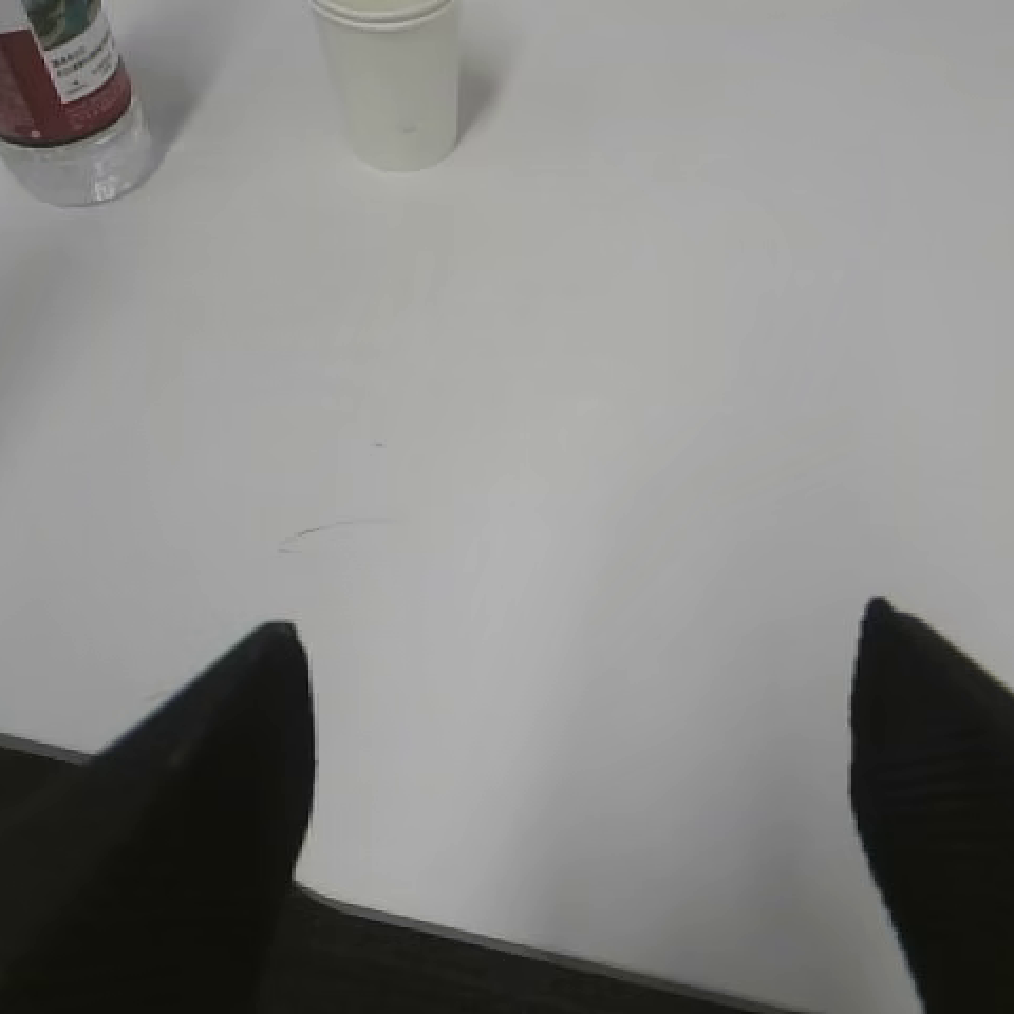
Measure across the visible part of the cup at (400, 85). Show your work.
Physical size ≈ 5.6 cm
Edges: (334, 85), (459, 85)
Size in pixels = 459 - 334 = 125 px
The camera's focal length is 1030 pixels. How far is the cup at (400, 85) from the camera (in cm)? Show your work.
Depth = focal length * physical size / size in pixels = 1030 * 5.6 / 125 = 46.1 cm
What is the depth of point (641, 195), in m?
0.508
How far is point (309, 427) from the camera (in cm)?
41.7
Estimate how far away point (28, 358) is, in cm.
43.0
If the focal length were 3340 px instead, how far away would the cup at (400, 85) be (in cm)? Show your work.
Depth = focal length * physical size / size in pixels = 3340 * 5.6 / 125 = 149.6 cm
